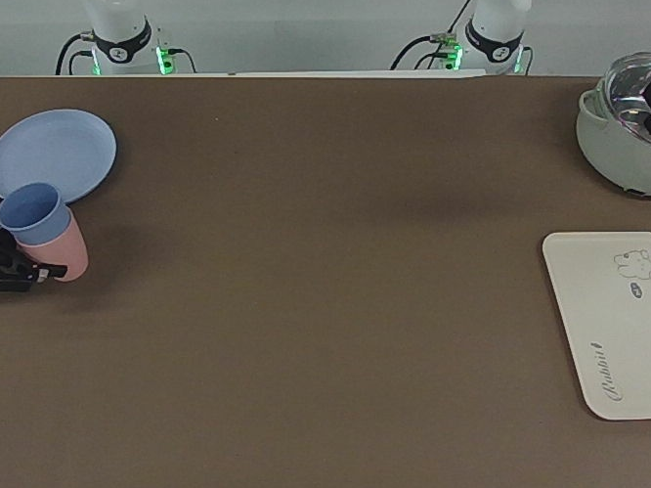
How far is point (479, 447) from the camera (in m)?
0.83
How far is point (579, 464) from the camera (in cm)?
81.9
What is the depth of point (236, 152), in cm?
113.2
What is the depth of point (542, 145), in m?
1.15
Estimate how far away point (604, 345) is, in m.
0.91
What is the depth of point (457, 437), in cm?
83.9
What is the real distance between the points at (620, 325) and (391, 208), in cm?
40.4
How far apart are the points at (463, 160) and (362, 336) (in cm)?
40.8
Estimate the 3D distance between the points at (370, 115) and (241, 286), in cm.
44.1
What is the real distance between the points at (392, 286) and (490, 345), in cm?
17.4
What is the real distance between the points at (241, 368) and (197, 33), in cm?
131.3
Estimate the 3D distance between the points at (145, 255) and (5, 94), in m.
0.50
